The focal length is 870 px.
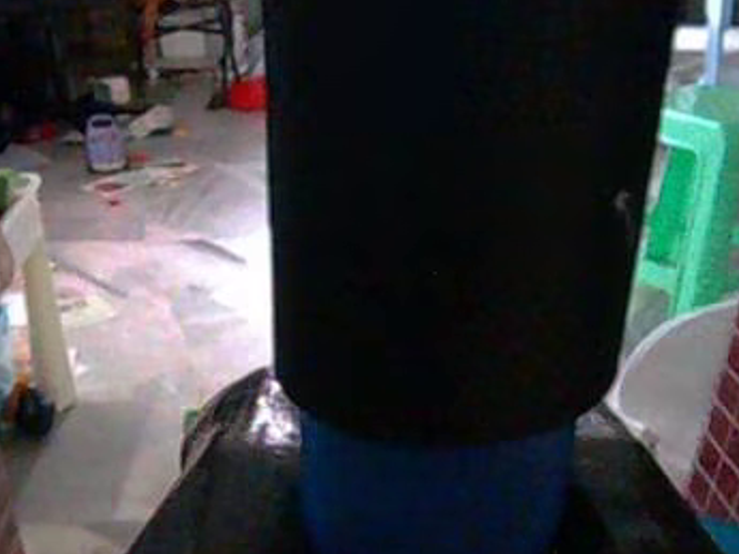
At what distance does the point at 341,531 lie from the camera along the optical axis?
62 mm

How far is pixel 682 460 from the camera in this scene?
1.246 meters

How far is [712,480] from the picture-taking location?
1.047 meters

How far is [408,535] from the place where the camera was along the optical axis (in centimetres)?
6.0

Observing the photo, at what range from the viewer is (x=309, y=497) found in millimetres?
64

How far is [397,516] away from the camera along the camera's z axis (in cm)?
5.9

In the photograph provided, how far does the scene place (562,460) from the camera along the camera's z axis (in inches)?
2.44

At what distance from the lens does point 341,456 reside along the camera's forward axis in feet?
0.196

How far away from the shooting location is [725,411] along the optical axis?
3.365ft
